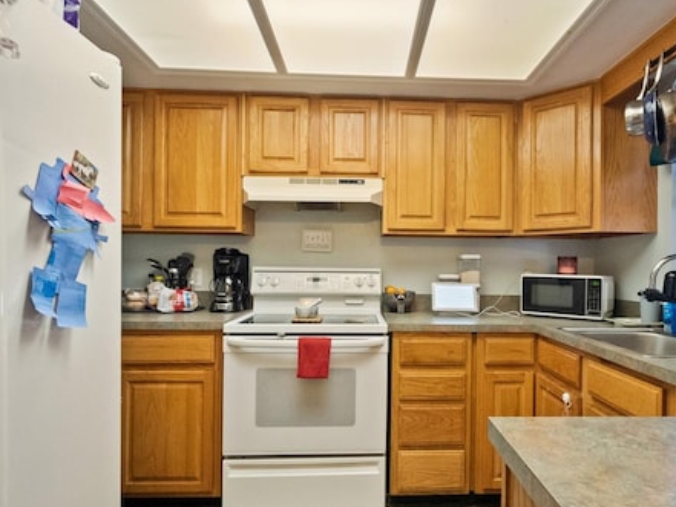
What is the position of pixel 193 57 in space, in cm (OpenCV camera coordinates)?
(-67, -93, 229)

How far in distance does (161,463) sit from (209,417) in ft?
1.03

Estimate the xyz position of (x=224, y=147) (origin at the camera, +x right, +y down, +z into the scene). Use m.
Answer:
(-0.61, -0.57, 2.59)

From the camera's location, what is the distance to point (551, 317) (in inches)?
94.6

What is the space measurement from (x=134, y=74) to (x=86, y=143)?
146cm

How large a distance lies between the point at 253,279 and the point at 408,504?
1504 millimetres

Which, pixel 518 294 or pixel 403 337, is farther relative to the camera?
pixel 518 294

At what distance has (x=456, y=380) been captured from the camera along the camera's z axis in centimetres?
212

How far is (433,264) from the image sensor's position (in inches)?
110

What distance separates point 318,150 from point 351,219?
1.60ft

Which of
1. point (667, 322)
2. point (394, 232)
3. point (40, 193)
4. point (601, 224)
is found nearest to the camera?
point (40, 193)

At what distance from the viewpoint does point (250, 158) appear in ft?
8.48

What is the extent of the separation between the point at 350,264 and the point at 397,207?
1.68ft

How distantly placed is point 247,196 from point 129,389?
113 centimetres

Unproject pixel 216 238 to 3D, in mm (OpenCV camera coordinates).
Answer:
(-729, -83, 2865)

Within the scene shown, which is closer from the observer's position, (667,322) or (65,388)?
(65,388)

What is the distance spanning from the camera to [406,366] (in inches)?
84.1

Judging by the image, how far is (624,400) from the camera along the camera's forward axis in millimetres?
1379

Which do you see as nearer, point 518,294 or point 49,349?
point 49,349

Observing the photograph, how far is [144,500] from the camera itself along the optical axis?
2243mm

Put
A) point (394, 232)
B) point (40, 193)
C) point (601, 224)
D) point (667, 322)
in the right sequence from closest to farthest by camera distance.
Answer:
point (40, 193) < point (667, 322) < point (601, 224) < point (394, 232)

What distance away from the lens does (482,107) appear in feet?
8.35

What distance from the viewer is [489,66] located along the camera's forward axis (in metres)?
2.17
